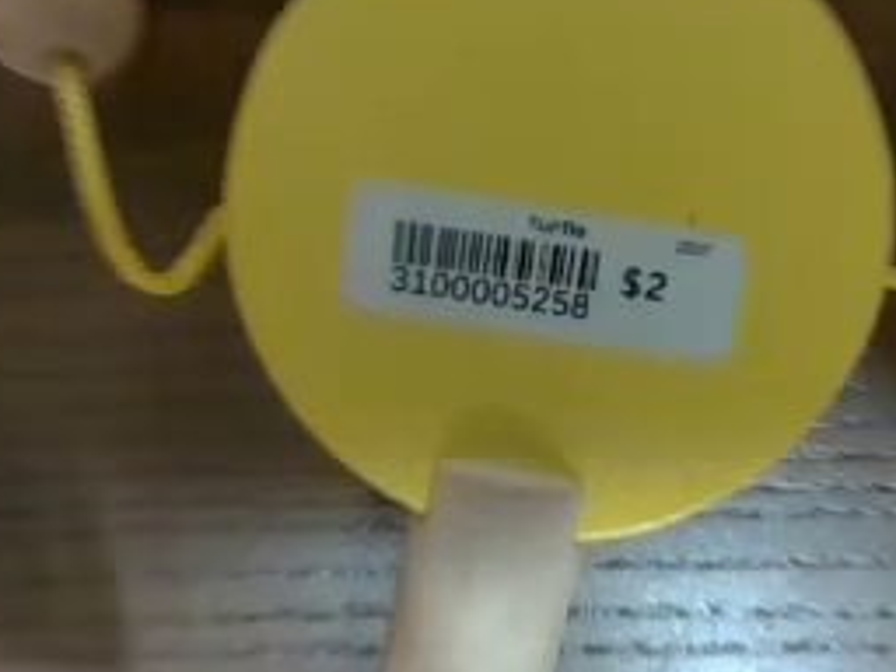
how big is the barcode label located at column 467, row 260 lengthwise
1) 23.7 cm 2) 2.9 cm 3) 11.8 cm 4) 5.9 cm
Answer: 2
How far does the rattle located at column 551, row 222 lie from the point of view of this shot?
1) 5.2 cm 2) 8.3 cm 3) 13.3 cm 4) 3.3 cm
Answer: 2
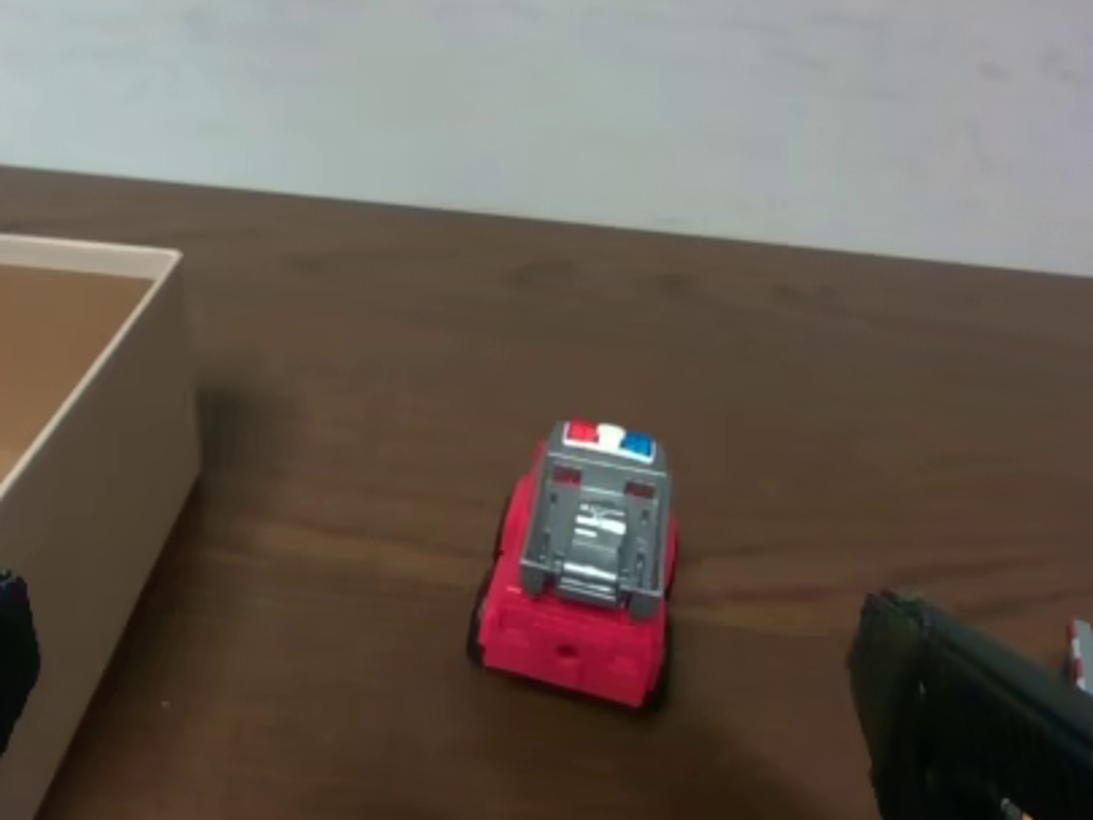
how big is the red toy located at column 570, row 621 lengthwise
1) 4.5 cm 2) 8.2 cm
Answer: 2
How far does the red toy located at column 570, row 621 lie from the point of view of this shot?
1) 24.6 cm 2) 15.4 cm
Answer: 1
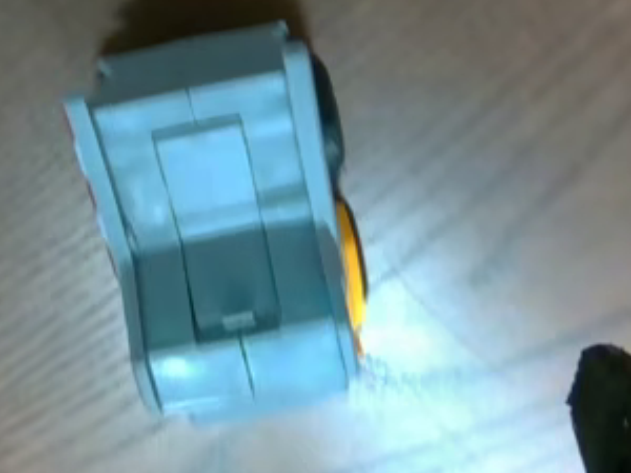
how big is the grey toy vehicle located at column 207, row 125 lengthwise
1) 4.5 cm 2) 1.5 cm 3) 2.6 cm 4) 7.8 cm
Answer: 4
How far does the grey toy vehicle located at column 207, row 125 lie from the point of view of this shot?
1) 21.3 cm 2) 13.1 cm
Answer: 2
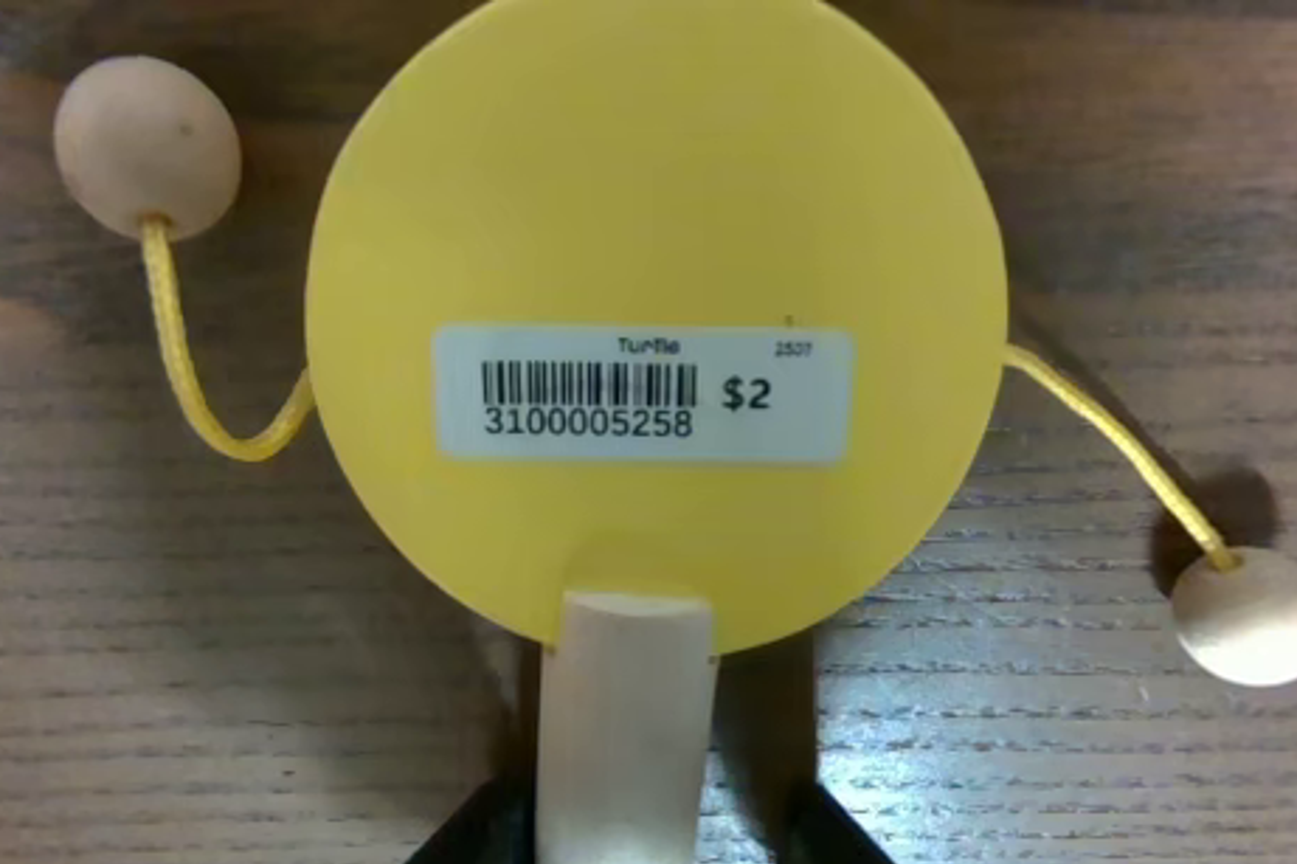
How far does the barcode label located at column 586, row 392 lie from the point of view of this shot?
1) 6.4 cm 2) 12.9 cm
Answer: 1
